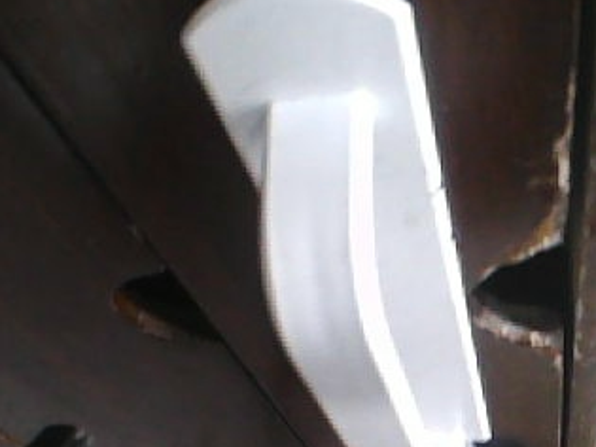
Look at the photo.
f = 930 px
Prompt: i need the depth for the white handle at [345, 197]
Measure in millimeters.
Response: It's about 123 mm away.

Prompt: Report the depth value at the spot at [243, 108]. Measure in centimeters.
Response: It's 13.0 cm away.

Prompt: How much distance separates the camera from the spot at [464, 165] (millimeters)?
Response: 152 mm from the camera.

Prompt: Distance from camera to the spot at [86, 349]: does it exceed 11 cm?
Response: yes

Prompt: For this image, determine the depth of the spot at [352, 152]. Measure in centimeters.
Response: It's 12.5 cm away.

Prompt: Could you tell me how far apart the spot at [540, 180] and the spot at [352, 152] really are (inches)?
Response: Best guess: 1.8 in.

